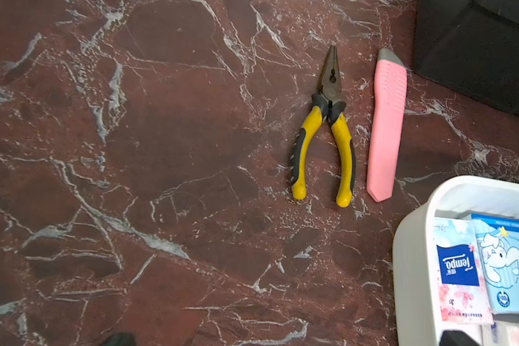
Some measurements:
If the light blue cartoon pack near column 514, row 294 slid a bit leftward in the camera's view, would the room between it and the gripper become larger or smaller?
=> smaller
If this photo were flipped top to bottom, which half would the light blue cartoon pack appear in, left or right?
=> right
